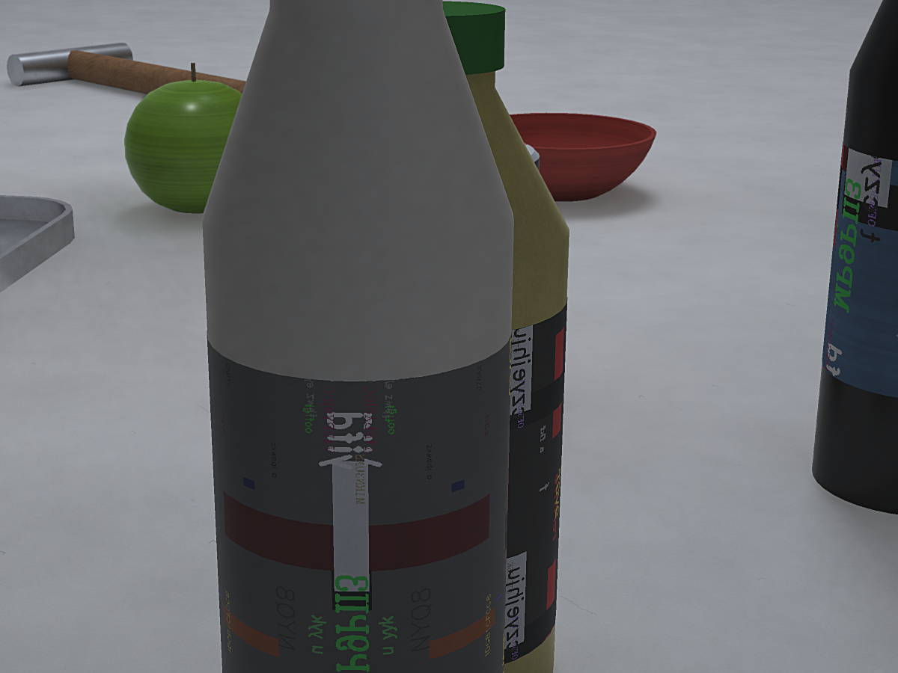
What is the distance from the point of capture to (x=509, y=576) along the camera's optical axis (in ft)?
1.175

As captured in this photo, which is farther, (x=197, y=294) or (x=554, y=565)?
(x=197, y=294)

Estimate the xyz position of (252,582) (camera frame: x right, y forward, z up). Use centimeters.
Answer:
(-3.8, 28.8, -4.8)

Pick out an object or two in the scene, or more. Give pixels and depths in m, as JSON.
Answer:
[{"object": "bowl", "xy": [584, 164], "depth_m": 0.852}]

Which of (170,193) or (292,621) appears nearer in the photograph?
(292,621)

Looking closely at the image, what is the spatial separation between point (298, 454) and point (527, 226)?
0.298 feet

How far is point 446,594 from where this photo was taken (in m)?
0.287

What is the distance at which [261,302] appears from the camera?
0.267 m

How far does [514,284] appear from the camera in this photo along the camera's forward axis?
1.097 feet

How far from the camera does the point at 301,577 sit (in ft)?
0.923

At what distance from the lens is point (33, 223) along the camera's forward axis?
814 millimetres

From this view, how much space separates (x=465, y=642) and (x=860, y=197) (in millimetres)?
236

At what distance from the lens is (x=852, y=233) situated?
18.53 inches

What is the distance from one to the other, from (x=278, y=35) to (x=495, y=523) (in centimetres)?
10.3

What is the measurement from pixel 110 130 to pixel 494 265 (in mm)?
858

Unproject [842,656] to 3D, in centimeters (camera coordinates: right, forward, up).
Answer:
(10.6, 39.9, -8.6)

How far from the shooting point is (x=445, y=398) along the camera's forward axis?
0.897 feet

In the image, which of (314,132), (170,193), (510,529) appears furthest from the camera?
(170,193)
